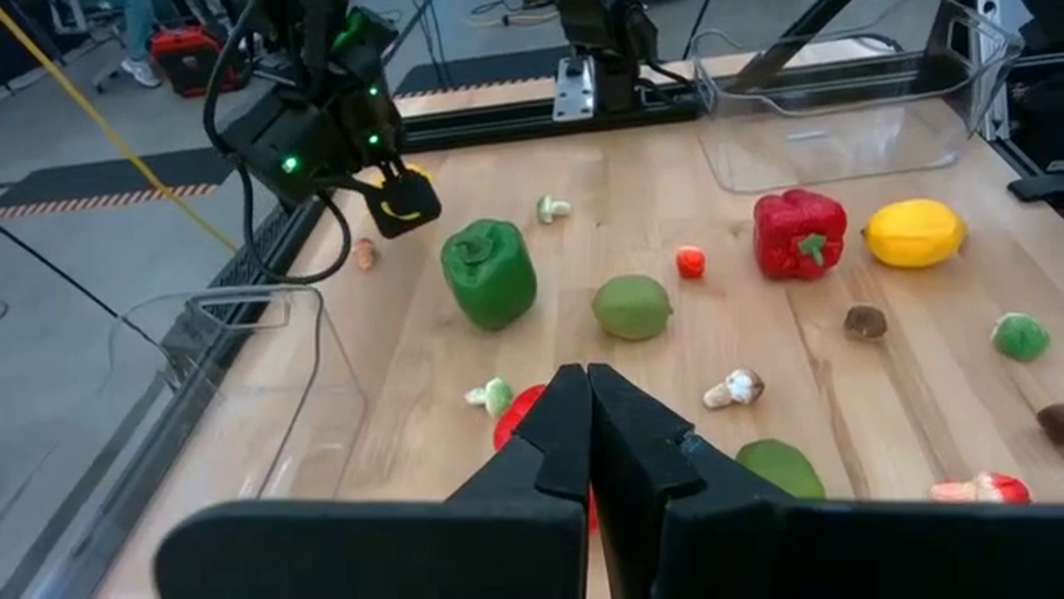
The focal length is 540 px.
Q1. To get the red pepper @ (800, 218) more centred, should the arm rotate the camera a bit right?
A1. yes

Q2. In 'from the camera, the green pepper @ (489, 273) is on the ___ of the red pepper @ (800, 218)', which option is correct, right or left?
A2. left

